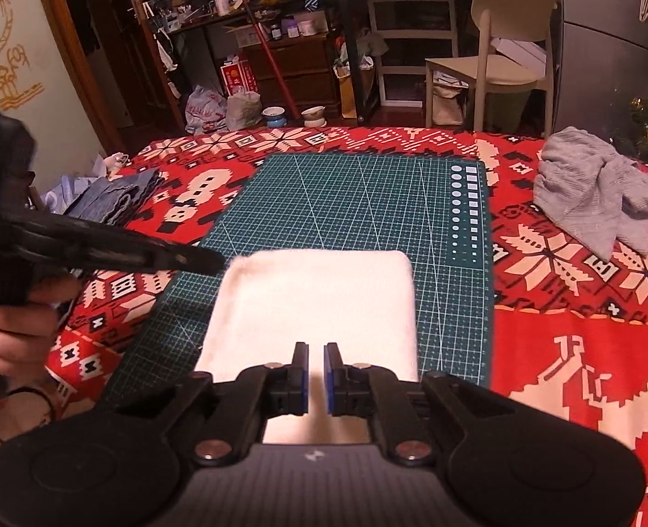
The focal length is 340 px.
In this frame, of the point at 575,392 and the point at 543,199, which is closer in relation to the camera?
the point at 575,392

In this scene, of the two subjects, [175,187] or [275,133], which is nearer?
[175,187]

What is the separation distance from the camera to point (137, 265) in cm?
16.8

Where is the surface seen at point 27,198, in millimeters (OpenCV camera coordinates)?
(-1138, -256, 925)

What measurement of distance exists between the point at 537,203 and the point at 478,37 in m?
1.537

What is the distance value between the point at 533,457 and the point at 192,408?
0.241 feet

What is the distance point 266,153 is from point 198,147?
0.164 meters

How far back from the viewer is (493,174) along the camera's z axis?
0.372 metres

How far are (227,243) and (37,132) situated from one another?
62.21 inches

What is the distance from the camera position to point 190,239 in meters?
0.376

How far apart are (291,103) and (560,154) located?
1566mm

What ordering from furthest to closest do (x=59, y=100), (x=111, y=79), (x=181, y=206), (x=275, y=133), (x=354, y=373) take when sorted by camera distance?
(x=111, y=79)
(x=59, y=100)
(x=275, y=133)
(x=181, y=206)
(x=354, y=373)

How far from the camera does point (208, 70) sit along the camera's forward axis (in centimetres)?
206.8

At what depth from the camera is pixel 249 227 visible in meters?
0.370

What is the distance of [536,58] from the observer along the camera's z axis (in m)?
1.057

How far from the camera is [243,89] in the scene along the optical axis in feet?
5.926

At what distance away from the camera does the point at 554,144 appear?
12.61 inches

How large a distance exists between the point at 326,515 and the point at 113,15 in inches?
116.07

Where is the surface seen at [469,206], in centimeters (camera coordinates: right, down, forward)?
(15.4, -6.0, 33.5)

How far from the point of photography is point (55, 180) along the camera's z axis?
4.111ft

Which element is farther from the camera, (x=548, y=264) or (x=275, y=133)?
(x=275, y=133)

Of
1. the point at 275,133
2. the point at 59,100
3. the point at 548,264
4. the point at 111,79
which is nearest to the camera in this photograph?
the point at 548,264

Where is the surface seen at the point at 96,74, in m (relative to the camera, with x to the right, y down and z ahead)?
(-1.947, -1.651, 2.129)
